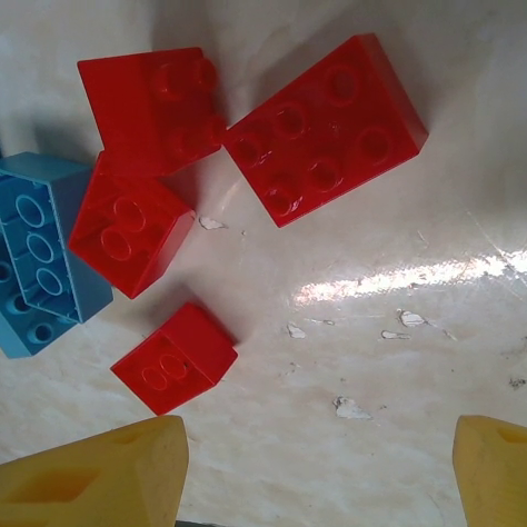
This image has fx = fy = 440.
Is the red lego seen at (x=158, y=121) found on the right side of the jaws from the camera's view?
No
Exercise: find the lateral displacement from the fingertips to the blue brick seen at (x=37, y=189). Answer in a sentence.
It comes to 10.3 cm left.
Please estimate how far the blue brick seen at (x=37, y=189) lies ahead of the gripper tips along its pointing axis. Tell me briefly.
8.7 cm ahead.
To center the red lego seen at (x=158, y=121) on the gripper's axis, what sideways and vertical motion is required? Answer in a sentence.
The gripper should go 4.3 cm left and 5.8 cm up.
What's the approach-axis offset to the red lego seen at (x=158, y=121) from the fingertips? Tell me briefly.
Around 5.4 cm to go.
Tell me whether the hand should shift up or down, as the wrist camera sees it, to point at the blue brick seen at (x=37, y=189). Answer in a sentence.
The gripper should go up.
